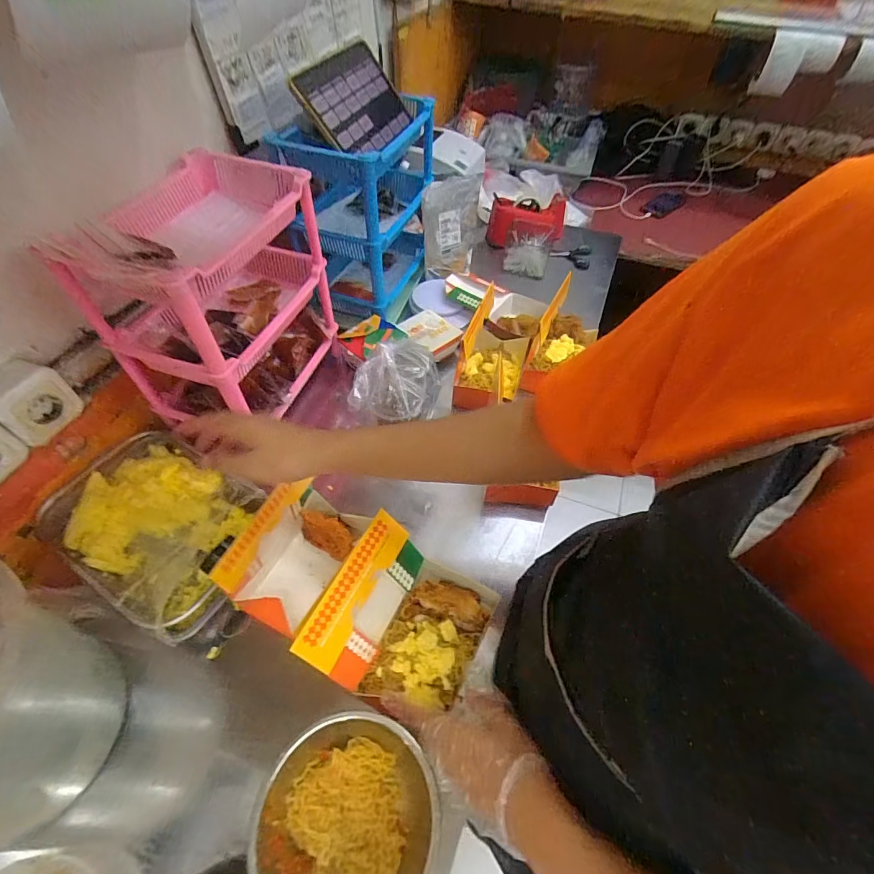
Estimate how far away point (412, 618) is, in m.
0.442
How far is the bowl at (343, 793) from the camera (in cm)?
43.2
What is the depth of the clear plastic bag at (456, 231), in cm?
98.5
